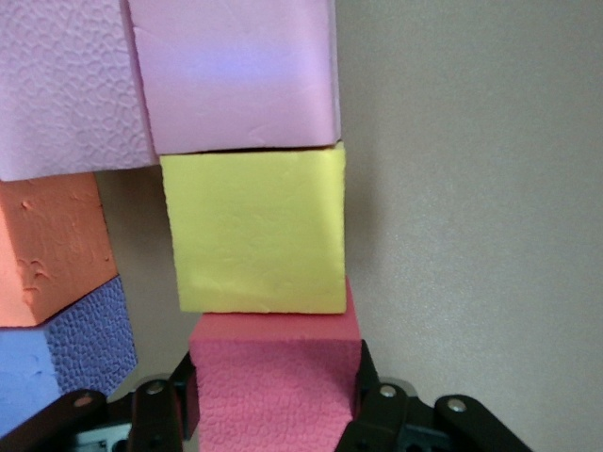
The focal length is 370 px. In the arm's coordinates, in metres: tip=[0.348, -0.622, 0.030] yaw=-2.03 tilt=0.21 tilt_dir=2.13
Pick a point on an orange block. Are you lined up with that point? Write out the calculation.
Orange block: at (55, 247)
Going straight down, the gripper lands at: (281, 367)
Error right in the image ≈ -0.103 m
Error up in the image ≈ 0.055 m
Image right, in the arm's axes = (cos(yaw), sin(yaw)) = (cos(-2.03), sin(-2.03)) = (-0.443, -0.896)
Image up, in the arm's axes = (-sin(yaw), cos(yaw)) = (0.896, -0.443)
Move = error right * image right + error up * image up = -0.103 * (-0.443, -0.896) + 0.055 * (0.896, -0.443) = (0.095, 0.068) m
Target = tip + move = (0.348, -0.622) + (0.095, 0.068) = (0.443, -0.554) m
Length of the move = sqrt(0.095^2 + 0.068^2) = 0.117 m
Lined up (within 0.02 m)? 0.117 >= 0.02, so no
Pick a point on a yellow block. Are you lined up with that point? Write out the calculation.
Yellow block: at (256, 217)
Going straight down, the gripper lands at: (281, 367)
Error right in the image ≈ -0.002 m
Error up in the image ≈ 0.075 m
Image right, in the arm's axes = (cos(yaw), sin(yaw)) = (cos(-2.03), sin(-2.03)) = (-0.443, -0.896)
Image up, in the arm's axes = (-sin(yaw), cos(yaw)) = (0.896, -0.443)
Move = error right * image right + error up * image up = -0.002 * (-0.443, -0.896) + 0.075 * (0.896, -0.443) = (0.068, -0.031) m
Target = tip + move = (0.348, -0.622) + (0.068, -0.031) = (0.416, -0.653) m
Length of the move = sqrt(0.068^2 + (-0.031)^2) = 0.075 m
Lined up (within 0.02 m)? 0.075 >= 0.02, so no
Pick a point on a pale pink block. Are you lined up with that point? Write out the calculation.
Pale pink block: at (239, 72)
Going straight down, the gripper lands at: (281, 367)
Error right in the image ≈ -0.005 m
Error up in the image ≈ 0.120 m
Image right, in the arm's axes = (cos(yaw), sin(yaw)) = (cos(-2.03), sin(-2.03)) = (-0.443, -0.896)
Image up, in the arm's axes = (-sin(yaw), cos(yaw)) = (0.896, -0.443)
Move = error right * image right + error up * image up = -0.005 * (-0.443, -0.896) + 0.120 * (0.896, -0.443) = (0.110, -0.049) m
Target = tip + move = (0.348, -0.622) + (0.110, -0.049) = (0.458, -0.671) m
Length of the move = sqrt(0.110^2 + (-0.049)^2) = 0.120 m
Lined up (within 0.02 m)? 0.120 >= 0.02, so no
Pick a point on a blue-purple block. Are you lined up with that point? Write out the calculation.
Blue-purple block: at (82, 348)
Going straight down, the gripper lands at: (281, 367)
Error right in the image ≈ -0.099 m
Error up in the image ≈ 0.004 m
Image right, in the arm's axes = (cos(yaw), sin(yaw)) = (cos(-2.03), sin(-2.03)) = (-0.443, -0.896)
Image up, in the arm's axes = (-sin(yaw), cos(yaw)) = (0.896, -0.443)
Move = error right * image right + error up * image up = -0.099 * (-0.443, -0.896) + 0.004 * (0.896, -0.443) = (0.047, 0.087) m
Target = tip + move = (0.348, -0.622) + (0.047, 0.087) = (0.395, -0.535) m
Length of the move = sqrt(0.047^2 + 0.087^2) = 0.099 m
Lined up (within 0.02 m)? 0.099 >= 0.02, so no
